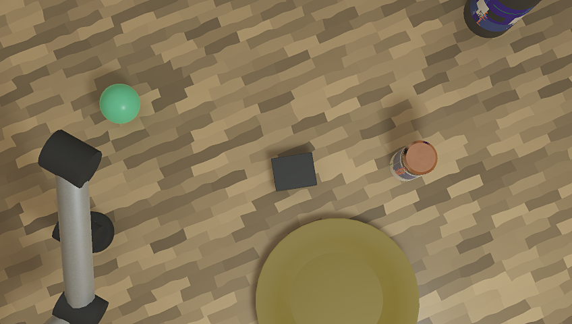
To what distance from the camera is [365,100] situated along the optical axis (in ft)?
3.972

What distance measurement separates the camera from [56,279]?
1.172 m

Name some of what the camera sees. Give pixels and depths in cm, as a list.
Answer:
- ball (119, 103): 113.8 cm
- can (413, 160): 106.6 cm
- box (293, 171): 116.7 cm

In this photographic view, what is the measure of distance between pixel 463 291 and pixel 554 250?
0.561 feet

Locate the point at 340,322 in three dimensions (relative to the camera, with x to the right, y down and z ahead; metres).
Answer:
(0.091, 0.268, 1.167)

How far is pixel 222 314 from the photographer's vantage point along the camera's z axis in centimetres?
117.0

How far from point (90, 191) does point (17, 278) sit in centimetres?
18.7

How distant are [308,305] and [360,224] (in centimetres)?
16.0

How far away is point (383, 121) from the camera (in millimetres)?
1207

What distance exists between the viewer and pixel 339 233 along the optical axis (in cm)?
117.2

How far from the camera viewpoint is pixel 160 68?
1212 mm

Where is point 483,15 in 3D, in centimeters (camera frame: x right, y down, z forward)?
(32.3, -23.9, 114.4)

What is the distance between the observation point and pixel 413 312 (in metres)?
1.153

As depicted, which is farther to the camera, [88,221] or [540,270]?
[540,270]

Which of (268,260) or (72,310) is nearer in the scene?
(72,310)

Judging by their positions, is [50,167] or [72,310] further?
[72,310]

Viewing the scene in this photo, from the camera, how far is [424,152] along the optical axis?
3.502 feet

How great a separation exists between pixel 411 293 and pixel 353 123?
0.301 meters
